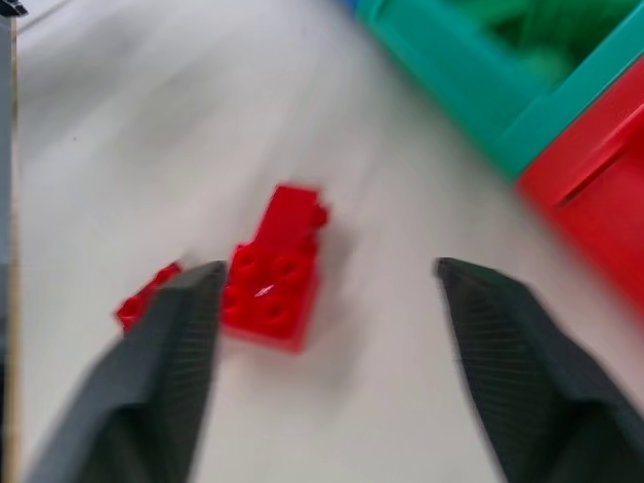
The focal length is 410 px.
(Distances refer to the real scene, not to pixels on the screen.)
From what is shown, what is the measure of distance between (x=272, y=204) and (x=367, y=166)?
54 mm

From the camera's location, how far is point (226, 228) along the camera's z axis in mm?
191

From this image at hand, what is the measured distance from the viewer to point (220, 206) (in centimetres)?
19.9

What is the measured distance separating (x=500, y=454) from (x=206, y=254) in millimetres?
143

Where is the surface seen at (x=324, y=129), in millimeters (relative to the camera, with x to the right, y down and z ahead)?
(1, -59, 213)

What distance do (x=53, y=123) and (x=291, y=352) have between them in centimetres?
22.4

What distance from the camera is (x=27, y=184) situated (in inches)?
9.10

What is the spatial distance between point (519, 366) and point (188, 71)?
0.856 feet

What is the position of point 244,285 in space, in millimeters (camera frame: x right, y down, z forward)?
(-27, 15, 142)

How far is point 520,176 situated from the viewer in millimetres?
133

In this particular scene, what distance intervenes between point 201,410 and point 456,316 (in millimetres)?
58

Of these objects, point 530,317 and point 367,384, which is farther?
point 367,384

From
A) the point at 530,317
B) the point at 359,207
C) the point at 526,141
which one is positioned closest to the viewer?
the point at 530,317

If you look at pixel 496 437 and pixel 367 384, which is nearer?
pixel 496 437

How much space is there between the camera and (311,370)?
15.2 centimetres

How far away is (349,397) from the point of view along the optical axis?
145 millimetres

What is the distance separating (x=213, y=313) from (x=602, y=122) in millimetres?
118

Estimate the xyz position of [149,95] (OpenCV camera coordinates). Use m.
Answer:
(-0.109, -0.092, 0.251)

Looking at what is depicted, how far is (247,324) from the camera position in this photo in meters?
0.137

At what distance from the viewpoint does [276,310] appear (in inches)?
5.47

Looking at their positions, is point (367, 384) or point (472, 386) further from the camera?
point (367, 384)

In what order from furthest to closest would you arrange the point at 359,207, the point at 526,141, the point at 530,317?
1. the point at 359,207
2. the point at 526,141
3. the point at 530,317

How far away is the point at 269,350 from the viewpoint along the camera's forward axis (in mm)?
157
